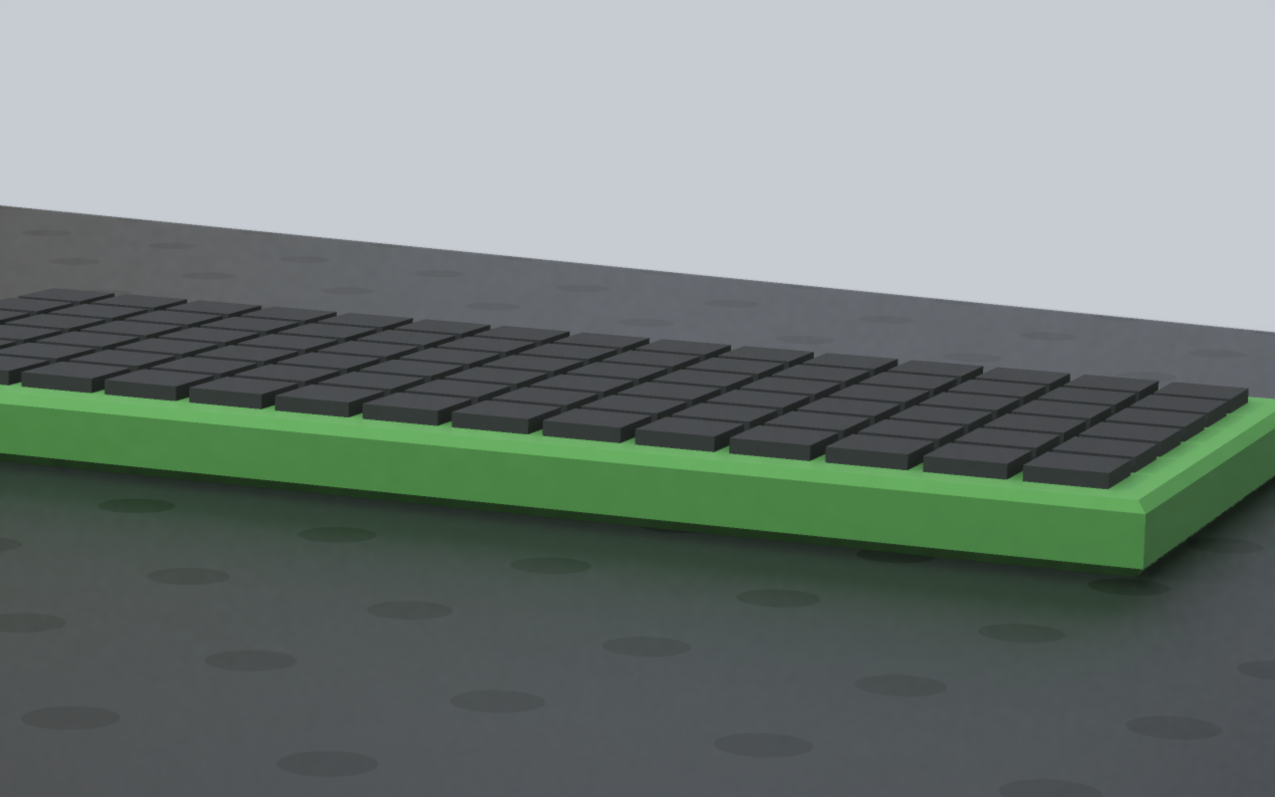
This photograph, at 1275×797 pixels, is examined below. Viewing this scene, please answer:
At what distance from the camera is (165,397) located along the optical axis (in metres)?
0.776

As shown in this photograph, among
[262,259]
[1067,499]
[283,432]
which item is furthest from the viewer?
[262,259]

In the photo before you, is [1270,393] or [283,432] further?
[1270,393]

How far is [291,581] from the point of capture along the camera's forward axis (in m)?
0.677

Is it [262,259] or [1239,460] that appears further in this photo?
[262,259]

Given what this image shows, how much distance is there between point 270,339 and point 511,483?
0.118m

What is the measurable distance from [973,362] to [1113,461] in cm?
23.0

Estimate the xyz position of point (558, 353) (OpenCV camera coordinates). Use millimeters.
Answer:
(-17, -10, 831)

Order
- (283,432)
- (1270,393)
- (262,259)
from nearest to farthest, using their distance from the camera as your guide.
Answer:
(283,432), (1270,393), (262,259)

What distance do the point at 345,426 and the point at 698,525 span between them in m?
0.075

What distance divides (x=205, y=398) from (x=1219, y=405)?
20.2 cm

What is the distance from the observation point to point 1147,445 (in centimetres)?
73.5

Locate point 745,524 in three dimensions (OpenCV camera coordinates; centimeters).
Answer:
(2.0, 2.3, 72.3)

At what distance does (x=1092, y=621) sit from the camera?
2.171 feet

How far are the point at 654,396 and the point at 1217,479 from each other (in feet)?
0.371

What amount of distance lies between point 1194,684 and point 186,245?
22.16 inches

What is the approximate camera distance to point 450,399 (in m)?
0.767

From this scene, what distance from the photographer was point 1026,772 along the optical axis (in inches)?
22.08

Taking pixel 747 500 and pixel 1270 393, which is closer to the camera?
pixel 747 500

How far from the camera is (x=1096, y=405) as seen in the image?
780 mm

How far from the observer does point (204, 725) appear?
1.888ft

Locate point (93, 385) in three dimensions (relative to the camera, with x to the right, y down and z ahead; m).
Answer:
(-0.109, -0.003, 0.782)

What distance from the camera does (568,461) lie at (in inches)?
28.92
